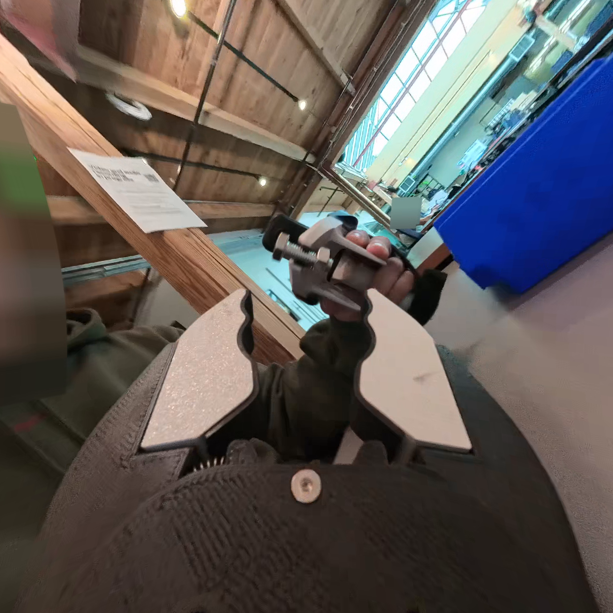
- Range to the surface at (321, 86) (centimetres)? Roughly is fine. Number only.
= 398
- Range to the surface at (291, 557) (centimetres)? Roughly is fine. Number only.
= 4
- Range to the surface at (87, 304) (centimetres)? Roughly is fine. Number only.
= 326
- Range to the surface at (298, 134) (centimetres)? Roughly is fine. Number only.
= 442
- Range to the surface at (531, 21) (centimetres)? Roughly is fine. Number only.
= 432
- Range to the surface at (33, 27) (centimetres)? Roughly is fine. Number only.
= 111
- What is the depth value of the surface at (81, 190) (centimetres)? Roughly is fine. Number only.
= 102
